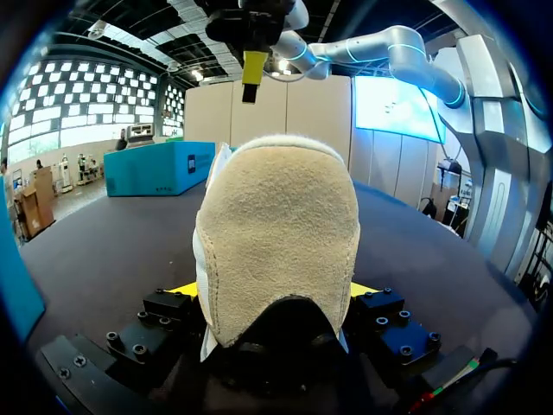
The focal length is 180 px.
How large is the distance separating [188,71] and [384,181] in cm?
677.4

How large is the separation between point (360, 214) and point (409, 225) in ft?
0.36

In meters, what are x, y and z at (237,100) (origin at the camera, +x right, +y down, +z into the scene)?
(-0.514, -1.515, 2.126)

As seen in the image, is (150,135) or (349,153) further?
(150,135)

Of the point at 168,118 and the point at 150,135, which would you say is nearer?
the point at 150,135

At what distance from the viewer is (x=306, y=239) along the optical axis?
0.07 meters

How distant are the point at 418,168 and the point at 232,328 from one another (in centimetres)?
291.6

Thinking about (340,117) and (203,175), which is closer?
(203,175)

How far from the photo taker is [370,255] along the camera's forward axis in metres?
0.20

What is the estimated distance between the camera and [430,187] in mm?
2026

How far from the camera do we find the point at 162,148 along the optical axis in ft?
1.22

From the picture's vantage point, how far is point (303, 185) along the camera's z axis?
0.211 feet

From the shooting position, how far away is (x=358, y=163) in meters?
2.08

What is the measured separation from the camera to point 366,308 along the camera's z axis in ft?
0.23

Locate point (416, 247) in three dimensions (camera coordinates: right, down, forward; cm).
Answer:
(21.9, 5.5, 21.5)

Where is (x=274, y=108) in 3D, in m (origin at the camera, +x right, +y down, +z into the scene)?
(-0.007, -1.313, 2.062)

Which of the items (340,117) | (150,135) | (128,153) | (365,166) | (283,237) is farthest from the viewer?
(150,135)

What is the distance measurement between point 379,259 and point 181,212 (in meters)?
0.34

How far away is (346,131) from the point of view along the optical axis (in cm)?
195.1

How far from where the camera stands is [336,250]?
6.8 centimetres

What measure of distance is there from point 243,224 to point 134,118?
22.427 feet

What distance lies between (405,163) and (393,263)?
2.60 m

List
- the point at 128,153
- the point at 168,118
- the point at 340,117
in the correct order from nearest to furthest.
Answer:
the point at 128,153, the point at 340,117, the point at 168,118
